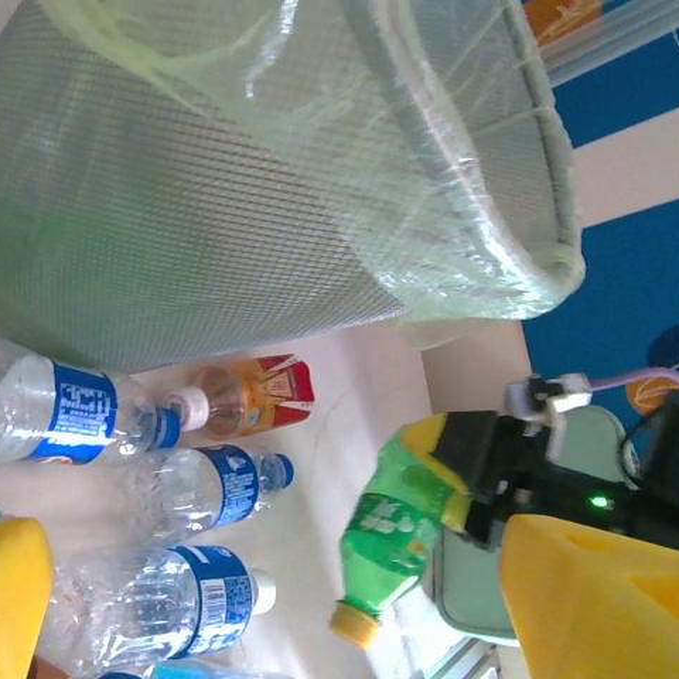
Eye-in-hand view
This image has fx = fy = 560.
(1) State the lateral offset of the blue label seen at (222, 576) with respect to the gripper tips. No need to be exact.
Solution: left: 3 centimeters
(2) how far forward must the claw go to be level with the bottle seen at (7, 403)
No need to be exact.
Solution: 15 centimeters
(3) how much do we translate the arm in the plane at right angles to the fingers to target the white cap seen at (266, 587)
No need to be exact.
Solution: left: 0 centimeters, then down: 25 centimeters
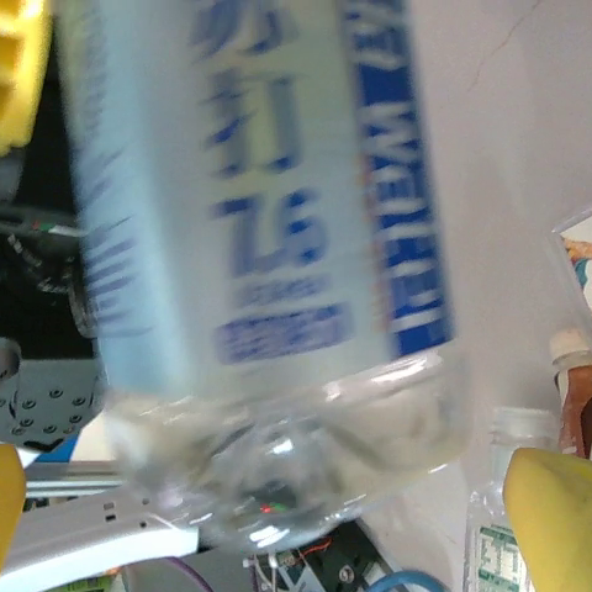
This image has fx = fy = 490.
(4) State the lateral offset of the white-labelled bottle seen at (495, 567) with respect to the gripper tips. No need to be exact.
Solution: right: 14 centimeters
(5) how far forward must the claw go to be level with the white-labelled bottle seen at (495, 567)
No need to be exact.
Solution: 12 centimeters
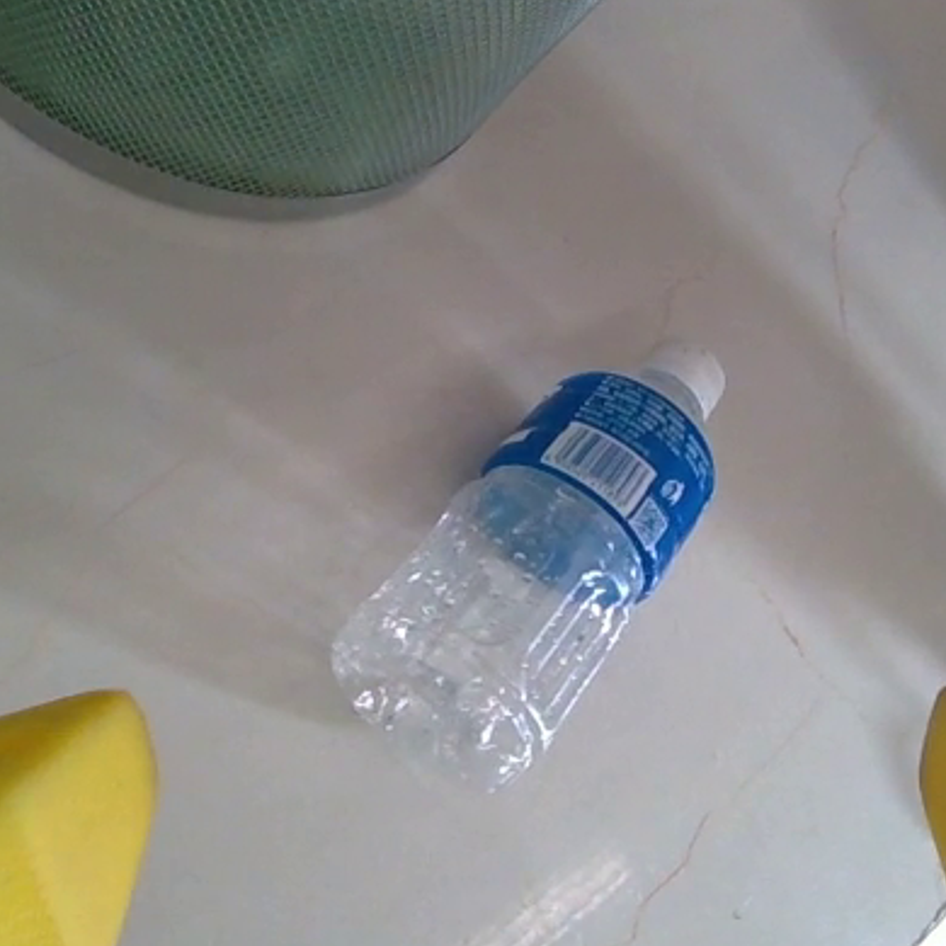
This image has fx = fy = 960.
(6) how far forward must the claw go to be level with the bottle seen at (466, 658)
No need to be exact.
Solution: 12 centimeters
